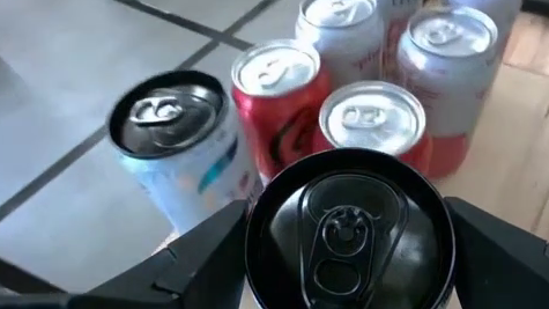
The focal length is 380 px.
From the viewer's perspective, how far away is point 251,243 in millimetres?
96

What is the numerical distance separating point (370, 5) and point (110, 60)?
7.201ft

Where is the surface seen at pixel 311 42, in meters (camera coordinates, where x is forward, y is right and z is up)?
(0.259, 0.026, 0.078)

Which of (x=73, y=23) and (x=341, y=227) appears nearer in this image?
(x=341, y=227)

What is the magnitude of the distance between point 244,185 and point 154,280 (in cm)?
13.0

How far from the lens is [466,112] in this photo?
9.33 inches

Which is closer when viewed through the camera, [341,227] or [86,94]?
[341,227]

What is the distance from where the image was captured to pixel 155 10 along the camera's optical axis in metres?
2.531

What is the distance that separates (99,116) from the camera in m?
1.873

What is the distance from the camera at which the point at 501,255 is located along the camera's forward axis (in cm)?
7.0

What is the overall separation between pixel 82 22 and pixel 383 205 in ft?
9.373

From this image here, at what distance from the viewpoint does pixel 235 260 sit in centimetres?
9.0

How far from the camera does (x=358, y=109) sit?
195 mm

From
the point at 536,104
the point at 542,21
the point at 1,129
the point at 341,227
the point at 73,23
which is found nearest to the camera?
the point at 341,227

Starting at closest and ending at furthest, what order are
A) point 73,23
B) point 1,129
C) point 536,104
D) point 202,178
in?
1. point 202,178
2. point 536,104
3. point 1,129
4. point 73,23

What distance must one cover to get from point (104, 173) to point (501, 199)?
1.604 m

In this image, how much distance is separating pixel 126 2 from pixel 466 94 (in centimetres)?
283.0

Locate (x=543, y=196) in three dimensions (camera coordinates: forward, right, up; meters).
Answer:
(0.318, 0.247, -0.038)

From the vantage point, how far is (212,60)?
2.051 metres

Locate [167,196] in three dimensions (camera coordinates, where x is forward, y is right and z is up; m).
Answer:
(0.167, -0.046, -0.018)

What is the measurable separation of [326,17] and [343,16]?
0.039 feet

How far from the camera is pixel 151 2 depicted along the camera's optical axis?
2.604 meters

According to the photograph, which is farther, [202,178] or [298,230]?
[202,178]
